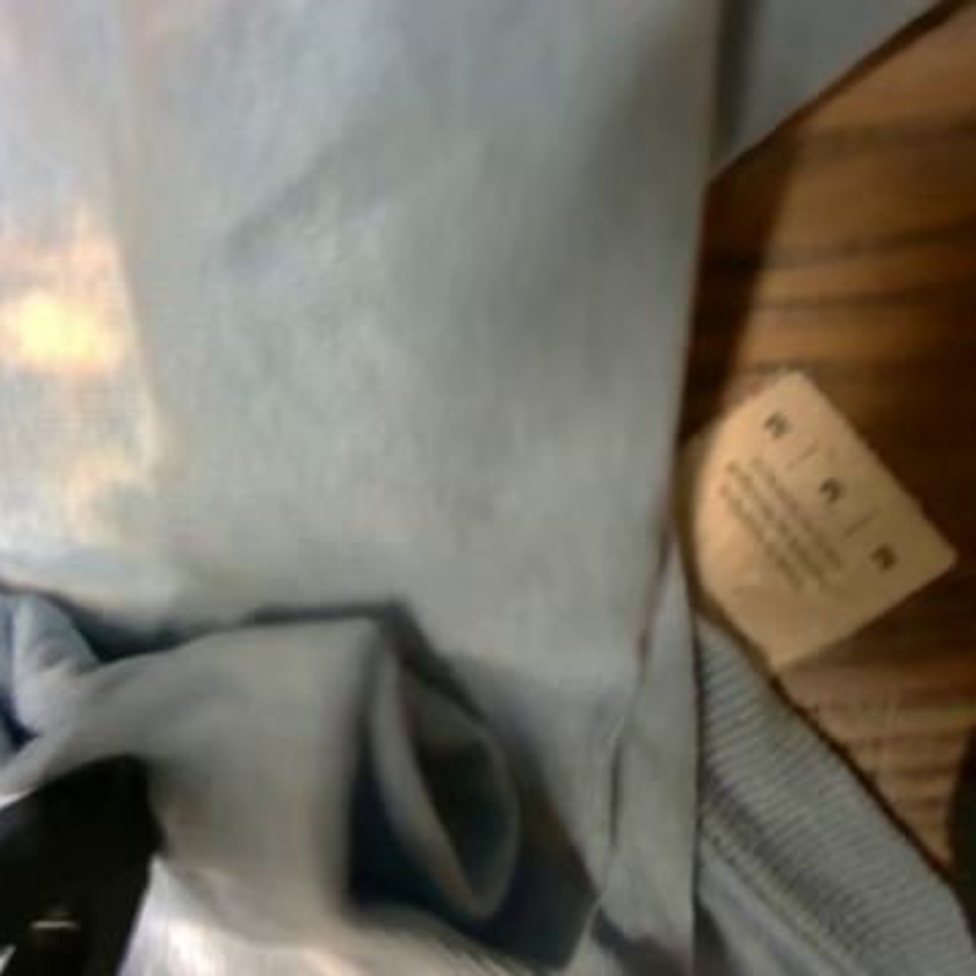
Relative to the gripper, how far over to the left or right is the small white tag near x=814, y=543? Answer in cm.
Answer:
right: 2.8 centimetres
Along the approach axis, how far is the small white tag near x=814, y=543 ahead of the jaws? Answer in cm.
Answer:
approx. 1.0 centimetres
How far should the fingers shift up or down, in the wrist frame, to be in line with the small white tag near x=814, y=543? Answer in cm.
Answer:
up: 2.7 centimetres
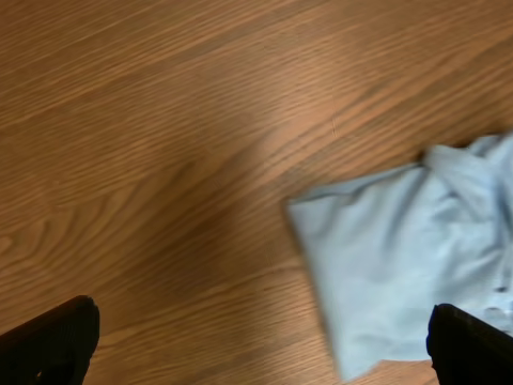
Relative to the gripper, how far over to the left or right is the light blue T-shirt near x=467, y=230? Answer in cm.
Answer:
right: 18.4 centimetres
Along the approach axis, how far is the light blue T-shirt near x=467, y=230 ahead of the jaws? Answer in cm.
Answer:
approx. 19.6 centimetres
